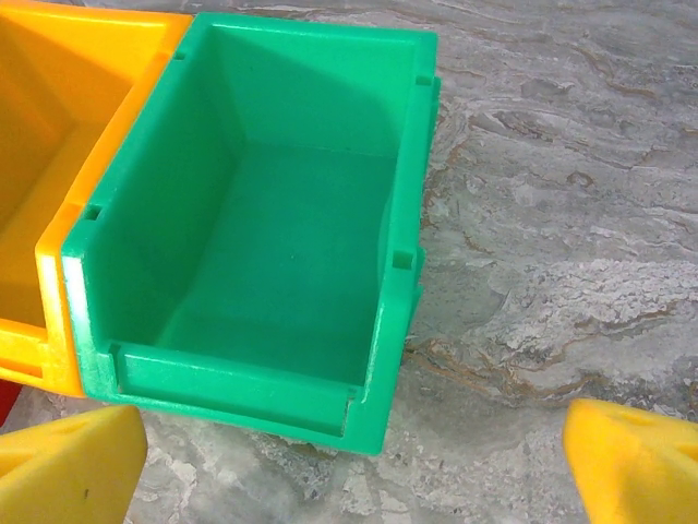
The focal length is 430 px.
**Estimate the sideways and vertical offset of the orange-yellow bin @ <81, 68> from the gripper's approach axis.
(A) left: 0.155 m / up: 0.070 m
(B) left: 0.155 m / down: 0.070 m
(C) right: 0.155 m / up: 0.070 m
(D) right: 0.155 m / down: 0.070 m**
A

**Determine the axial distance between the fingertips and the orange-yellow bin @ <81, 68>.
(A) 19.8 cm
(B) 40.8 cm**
A

